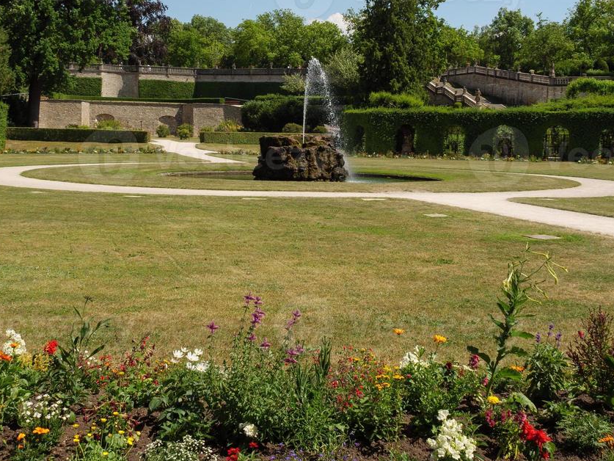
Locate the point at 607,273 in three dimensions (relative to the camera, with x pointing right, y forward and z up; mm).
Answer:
(3528, 8204, -496)

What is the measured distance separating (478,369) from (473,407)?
368 mm

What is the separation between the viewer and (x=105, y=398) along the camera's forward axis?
4.23 metres

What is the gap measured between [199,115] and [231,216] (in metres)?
48.3

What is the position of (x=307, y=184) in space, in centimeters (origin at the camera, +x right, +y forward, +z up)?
(2, 1958, 132)

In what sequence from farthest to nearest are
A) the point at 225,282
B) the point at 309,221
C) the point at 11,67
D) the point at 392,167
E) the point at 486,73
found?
the point at 486,73 > the point at 11,67 > the point at 392,167 > the point at 309,221 > the point at 225,282

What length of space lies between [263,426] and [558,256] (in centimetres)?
628

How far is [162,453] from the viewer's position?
12.1 ft

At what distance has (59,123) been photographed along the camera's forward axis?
183 ft

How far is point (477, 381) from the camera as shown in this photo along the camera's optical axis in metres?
4.41

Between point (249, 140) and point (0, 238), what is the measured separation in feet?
124

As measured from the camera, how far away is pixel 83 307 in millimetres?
6267

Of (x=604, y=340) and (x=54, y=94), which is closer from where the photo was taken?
(x=604, y=340)

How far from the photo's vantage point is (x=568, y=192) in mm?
18198

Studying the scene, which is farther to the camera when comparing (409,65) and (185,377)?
(409,65)

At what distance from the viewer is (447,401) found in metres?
4.17

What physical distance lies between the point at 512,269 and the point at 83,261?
5.54 m

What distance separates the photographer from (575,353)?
483 cm

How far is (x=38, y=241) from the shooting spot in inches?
376

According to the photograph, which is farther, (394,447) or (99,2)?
(99,2)

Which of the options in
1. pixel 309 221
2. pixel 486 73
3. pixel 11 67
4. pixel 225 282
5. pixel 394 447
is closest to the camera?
pixel 394 447

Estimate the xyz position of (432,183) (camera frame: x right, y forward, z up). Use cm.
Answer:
(363, 1990, 136)

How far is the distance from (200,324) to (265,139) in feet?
52.5
